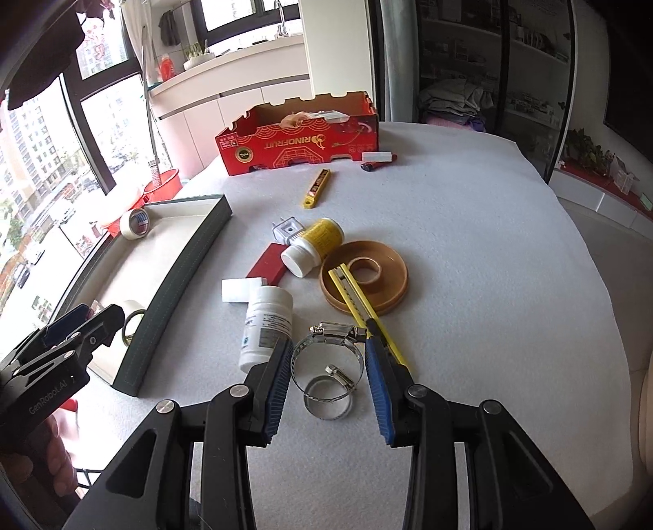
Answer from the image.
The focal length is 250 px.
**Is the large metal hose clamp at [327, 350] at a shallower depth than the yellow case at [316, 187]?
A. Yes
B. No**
A.

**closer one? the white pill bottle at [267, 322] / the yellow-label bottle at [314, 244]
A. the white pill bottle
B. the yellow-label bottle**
A.

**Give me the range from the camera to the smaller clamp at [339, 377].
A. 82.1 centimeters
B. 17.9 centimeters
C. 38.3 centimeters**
B.

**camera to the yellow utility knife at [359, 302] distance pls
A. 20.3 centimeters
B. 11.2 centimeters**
A.

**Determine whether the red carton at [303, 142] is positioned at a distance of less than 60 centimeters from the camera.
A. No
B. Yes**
B.

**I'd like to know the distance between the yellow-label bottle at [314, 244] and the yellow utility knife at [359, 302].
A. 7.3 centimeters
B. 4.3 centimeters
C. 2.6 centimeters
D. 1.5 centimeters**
A.

